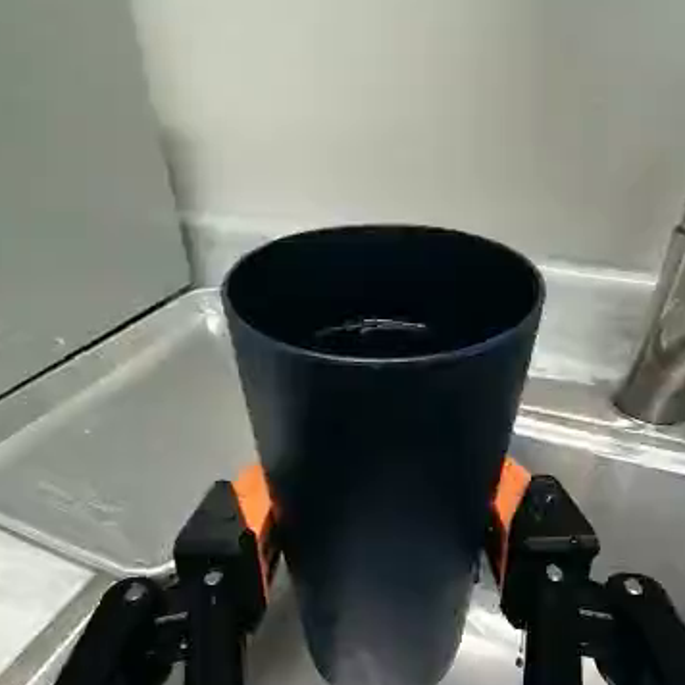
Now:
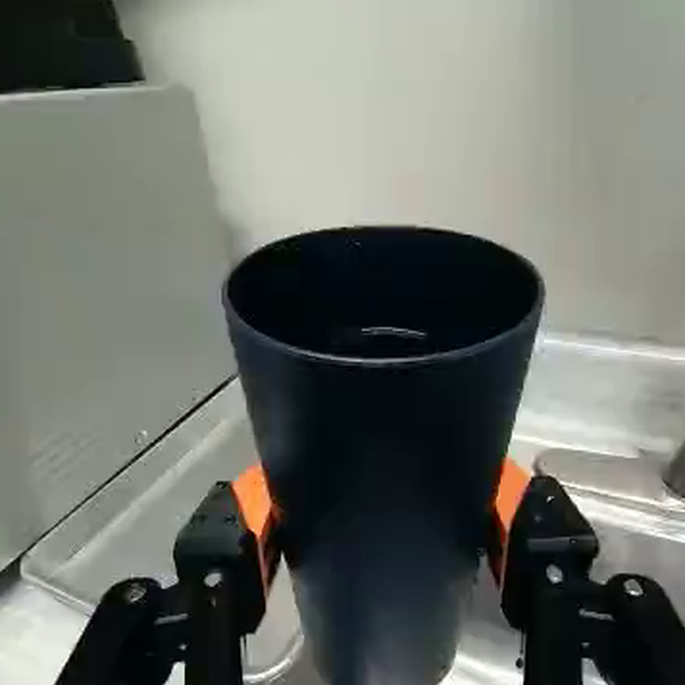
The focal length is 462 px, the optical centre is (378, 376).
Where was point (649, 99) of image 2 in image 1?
out of view
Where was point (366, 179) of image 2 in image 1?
[317, 80]
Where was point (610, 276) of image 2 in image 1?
[571, 191]
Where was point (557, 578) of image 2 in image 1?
on the gripper
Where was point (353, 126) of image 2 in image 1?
[302, 15]
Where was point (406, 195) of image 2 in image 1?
[360, 98]
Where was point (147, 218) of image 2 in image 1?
[63, 94]
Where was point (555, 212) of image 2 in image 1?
[515, 118]
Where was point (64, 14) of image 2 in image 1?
out of view
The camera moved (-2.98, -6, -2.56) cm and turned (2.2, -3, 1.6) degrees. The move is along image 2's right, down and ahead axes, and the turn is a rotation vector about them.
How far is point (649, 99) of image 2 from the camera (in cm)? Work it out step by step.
In image 1: out of view, so can't triangulate
Depth by eye ≈ 35.9 cm
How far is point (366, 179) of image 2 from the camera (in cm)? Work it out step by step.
In image 1: (317, 80)
Lens distortion: small
Corrected for the turn = (317, 80) rotated by (-2.2, 3, -1.6) degrees = (335, 107)
Shift in y = 107 - 179 = -72 px
Pixels from centre = 107 - 376 = -269 px
Depth = (focal length * move down - pixels from centre * move ahead) / shift = (462 * (-6) - (-269) * (-2.56)) / (-72) = (-2772 - 688.64) / (-72) = -3460.64 / (-72) = 48.1 cm
